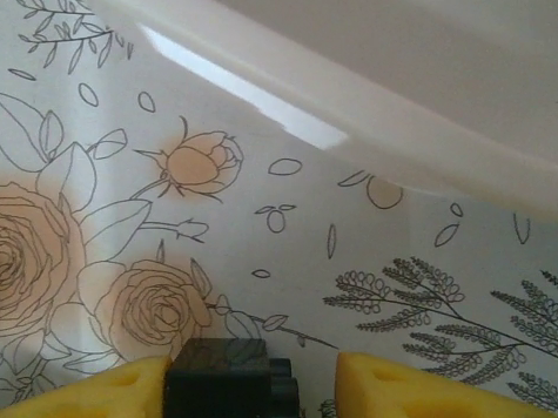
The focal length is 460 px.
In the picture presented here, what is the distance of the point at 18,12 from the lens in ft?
0.385

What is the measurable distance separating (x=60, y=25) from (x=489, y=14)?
4.42 inches

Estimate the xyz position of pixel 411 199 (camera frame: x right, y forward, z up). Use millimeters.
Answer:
(33, 118, 3)

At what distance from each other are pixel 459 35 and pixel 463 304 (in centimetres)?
6.8

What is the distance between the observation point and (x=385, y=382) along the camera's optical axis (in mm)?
78

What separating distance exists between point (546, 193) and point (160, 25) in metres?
0.048

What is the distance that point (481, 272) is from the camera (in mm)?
117

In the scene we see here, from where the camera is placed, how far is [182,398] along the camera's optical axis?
0.266 ft

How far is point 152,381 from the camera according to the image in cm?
7.8

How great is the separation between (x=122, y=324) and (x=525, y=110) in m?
0.114

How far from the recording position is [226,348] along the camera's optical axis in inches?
3.99

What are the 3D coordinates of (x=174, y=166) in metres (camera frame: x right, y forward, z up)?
(-0.027, 0.116, 0.011)

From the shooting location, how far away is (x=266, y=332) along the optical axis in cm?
11.3

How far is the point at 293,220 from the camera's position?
116 millimetres

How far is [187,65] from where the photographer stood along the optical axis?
11.7cm

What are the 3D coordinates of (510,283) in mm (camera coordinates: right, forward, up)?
(57, 117, -18)

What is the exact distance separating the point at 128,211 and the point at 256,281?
37 mm
